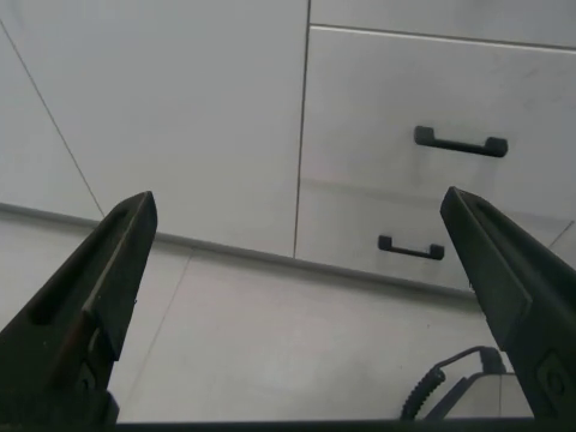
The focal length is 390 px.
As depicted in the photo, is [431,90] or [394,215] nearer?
[431,90]

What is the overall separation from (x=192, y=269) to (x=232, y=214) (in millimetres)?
221

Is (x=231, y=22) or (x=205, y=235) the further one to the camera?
(x=205, y=235)

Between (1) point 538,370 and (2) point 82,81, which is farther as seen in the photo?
(2) point 82,81

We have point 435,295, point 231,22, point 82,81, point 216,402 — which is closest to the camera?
point 231,22

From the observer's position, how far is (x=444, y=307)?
821mm

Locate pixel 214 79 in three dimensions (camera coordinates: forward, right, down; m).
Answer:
(0.487, -0.093, -0.170)

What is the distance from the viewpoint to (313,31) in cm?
42.1

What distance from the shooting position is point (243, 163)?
1.912 feet

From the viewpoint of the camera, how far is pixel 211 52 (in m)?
0.46

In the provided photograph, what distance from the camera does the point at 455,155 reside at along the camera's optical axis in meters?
0.51

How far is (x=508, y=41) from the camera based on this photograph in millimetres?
395

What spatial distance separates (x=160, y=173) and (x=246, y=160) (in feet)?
0.53

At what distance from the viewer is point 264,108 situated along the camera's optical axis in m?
0.50

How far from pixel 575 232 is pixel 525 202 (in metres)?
0.11

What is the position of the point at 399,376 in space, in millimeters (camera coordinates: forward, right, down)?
(726, 205, 298)

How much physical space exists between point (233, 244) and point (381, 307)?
1.087ft

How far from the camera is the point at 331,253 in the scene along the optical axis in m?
0.71

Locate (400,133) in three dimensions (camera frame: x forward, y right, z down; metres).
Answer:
(0.496, 0.139, -0.103)

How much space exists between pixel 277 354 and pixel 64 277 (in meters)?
0.69

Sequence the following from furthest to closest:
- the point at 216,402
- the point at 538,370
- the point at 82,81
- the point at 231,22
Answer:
the point at 216,402, the point at 82,81, the point at 231,22, the point at 538,370

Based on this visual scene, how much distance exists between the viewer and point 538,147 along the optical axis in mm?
478

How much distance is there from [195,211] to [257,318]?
0.25 metres
